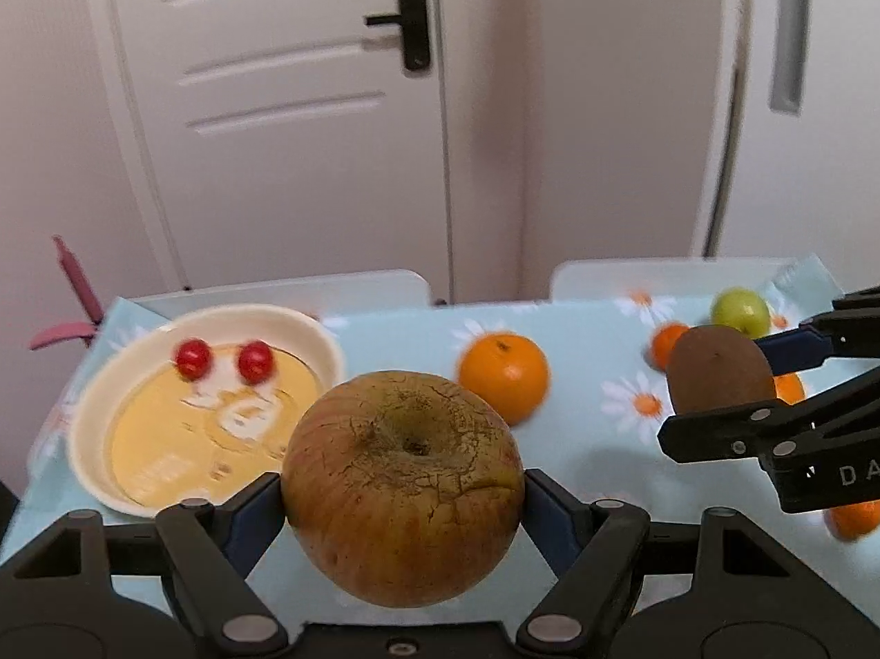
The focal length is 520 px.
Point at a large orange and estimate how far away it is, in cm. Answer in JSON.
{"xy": [503, 369], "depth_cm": 31.0}
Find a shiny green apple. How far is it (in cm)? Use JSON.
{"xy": [738, 307], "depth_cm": 34.1}
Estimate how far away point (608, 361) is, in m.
0.371
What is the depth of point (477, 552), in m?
0.119
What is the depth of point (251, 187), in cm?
123.3
